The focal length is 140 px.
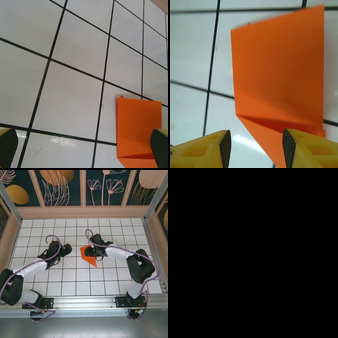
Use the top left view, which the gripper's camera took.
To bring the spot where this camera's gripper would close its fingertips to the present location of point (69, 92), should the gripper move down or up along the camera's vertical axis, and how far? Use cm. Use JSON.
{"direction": "up", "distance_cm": 2.2}

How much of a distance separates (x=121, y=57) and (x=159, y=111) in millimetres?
127

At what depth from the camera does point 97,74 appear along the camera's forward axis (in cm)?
23.9

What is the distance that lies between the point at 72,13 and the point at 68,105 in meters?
0.161

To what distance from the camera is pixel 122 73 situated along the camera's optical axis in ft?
0.894

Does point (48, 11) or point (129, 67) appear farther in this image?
point (129, 67)

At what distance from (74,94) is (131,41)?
0.632ft

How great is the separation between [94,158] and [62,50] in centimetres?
16.8

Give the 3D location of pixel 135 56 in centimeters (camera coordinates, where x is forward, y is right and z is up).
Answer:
(30.4, 11.2, 6.0)

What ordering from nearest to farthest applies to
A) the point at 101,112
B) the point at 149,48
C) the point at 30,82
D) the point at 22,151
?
the point at 22,151
the point at 30,82
the point at 101,112
the point at 149,48

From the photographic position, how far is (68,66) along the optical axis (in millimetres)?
214

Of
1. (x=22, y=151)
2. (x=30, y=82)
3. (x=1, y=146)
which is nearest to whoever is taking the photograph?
(x=1, y=146)

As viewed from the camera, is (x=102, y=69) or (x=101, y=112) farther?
(x=102, y=69)

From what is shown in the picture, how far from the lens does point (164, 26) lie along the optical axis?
410mm

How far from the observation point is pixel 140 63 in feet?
1.013

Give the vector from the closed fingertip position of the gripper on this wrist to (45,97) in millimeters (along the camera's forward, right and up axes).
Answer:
(91, -52, 17)

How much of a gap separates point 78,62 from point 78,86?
4.0 centimetres

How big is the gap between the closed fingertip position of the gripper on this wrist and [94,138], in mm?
125

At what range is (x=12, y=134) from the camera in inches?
3.49

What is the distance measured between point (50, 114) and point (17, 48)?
3.83 inches

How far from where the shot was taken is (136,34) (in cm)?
32.6

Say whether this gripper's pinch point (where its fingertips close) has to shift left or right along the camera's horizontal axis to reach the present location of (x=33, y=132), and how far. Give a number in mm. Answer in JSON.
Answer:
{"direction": "left", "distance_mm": 62}

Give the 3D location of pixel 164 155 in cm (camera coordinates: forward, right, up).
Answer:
(7.9, 4.6, -4.1)

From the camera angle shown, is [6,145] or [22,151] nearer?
[6,145]

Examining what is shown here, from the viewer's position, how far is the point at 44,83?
0.189 meters

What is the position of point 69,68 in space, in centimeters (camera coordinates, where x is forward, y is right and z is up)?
(21.4, -2.2, 2.5)

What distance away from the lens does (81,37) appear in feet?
0.787
